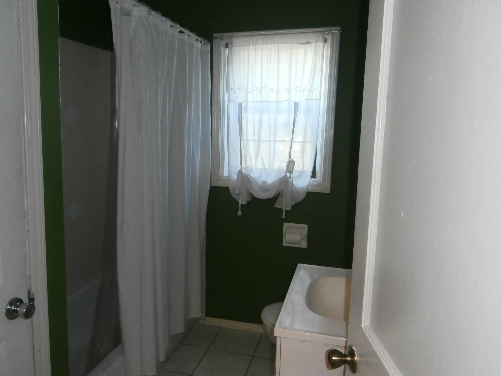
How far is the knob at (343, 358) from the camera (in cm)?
98.0
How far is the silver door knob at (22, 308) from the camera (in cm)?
119.4
